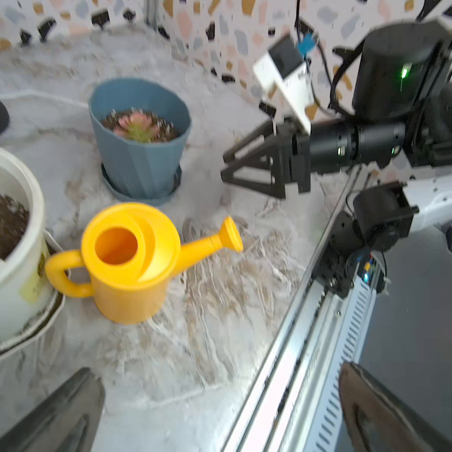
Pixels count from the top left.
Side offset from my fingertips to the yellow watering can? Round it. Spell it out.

left nine centimetres

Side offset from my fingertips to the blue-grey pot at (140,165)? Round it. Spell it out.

left eleven centimetres

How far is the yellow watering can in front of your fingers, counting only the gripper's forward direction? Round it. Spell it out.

seventeen centimetres

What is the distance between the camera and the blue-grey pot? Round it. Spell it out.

thirty-four centimetres

